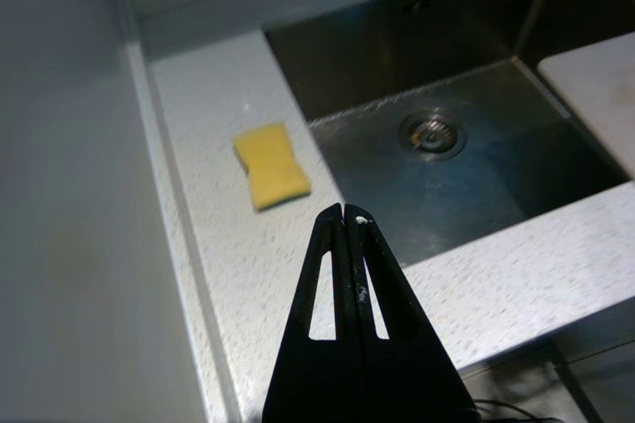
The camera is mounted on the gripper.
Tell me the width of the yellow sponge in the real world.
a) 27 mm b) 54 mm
b
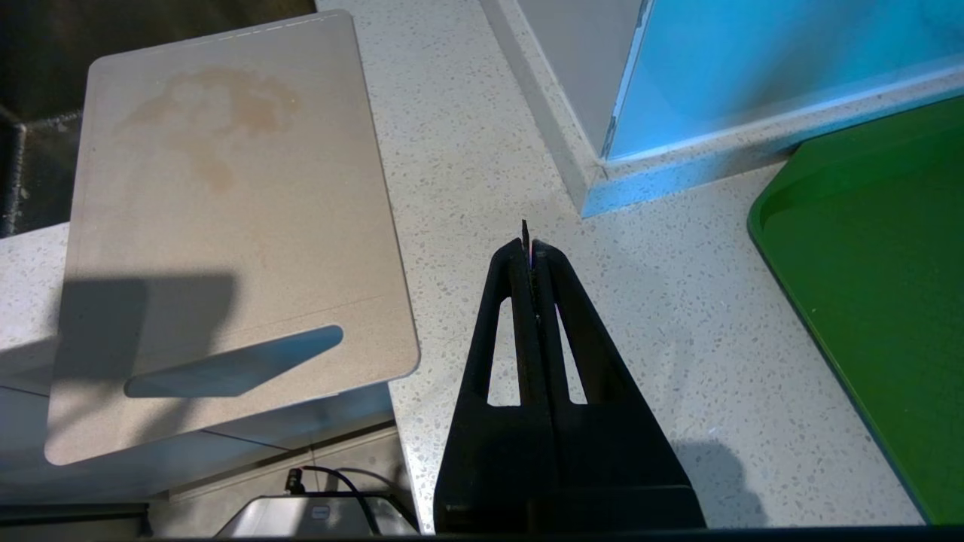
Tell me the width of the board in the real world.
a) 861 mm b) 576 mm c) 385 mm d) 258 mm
d
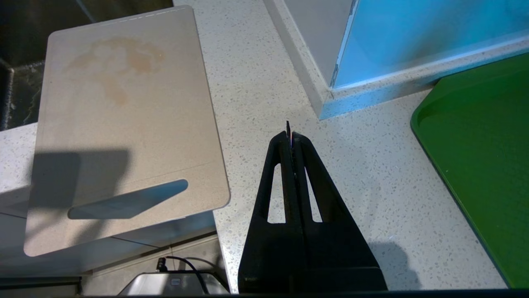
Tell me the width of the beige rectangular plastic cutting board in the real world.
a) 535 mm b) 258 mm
b
